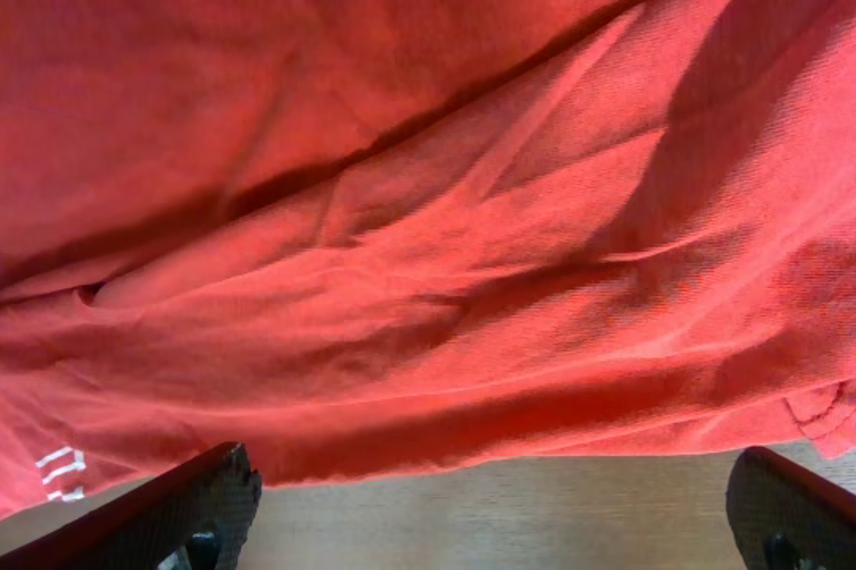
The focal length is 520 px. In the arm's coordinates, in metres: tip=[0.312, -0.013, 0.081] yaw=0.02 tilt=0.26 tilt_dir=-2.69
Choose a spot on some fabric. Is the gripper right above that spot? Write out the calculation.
Fabric: at (424, 236)
Spot straight below the gripper: (557, 256)
Error right in the picture ≈ -0.045 m
Error up in the picture ≈ 0.004 m
Picture right, in the arm's axes = (cos(yaw), sin(yaw)) = (cos(0.02), sin(0.02)) = (1.000, 0.020)
Picture up, in the arm's axes = (-sin(yaw), cos(yaw)) = (-0.020, 1.000)
Move = error right × picture right + error up × picture up = -0.045 × (1.000, 0.020) + 0.004 × (-0.020, 1.000) = (-0.045, 0.003) m
New position = tip + move = (0.312, -0.013) + (-0.045, 0.003) = (0.267, -0.010) m
Distance to move = √((-0.045)² + 0.003²) = 0.045 m
Lined up (within 0.02 m)? 0.045 ≥ 0.02, so no
